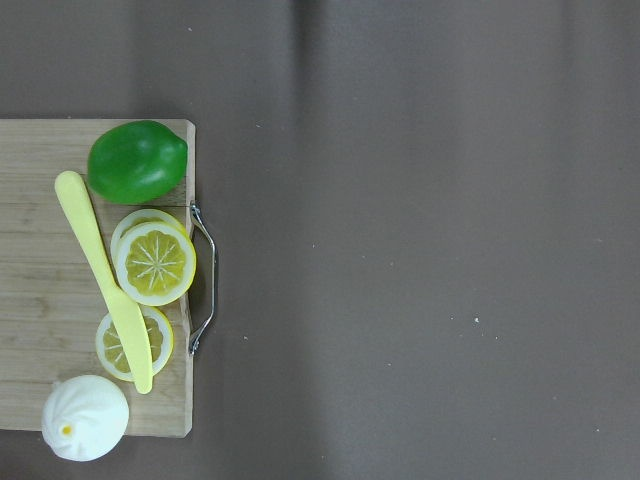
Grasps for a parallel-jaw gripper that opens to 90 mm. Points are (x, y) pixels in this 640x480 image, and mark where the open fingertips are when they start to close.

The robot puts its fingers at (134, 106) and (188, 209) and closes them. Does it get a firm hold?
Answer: Yes

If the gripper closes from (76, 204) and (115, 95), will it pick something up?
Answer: No

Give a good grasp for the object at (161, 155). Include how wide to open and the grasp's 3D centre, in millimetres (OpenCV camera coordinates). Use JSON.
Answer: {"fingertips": [[130, 221], [163, 109]], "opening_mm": 83, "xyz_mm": [-124, -52, 329]}

